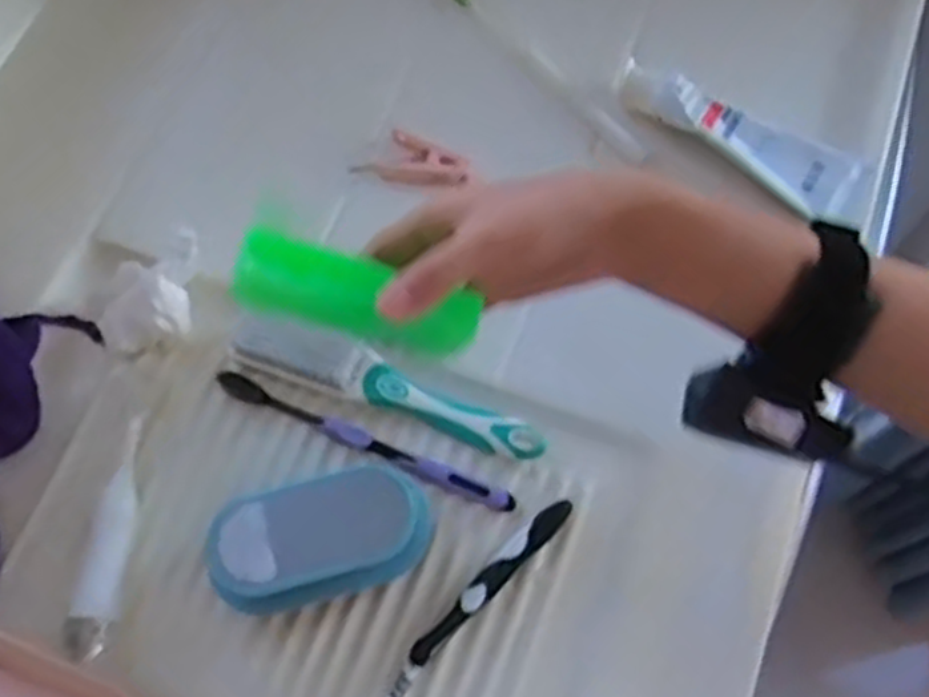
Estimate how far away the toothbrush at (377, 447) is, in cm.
55.0
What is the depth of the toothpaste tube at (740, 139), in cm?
61.7
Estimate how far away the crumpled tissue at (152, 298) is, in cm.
56.7
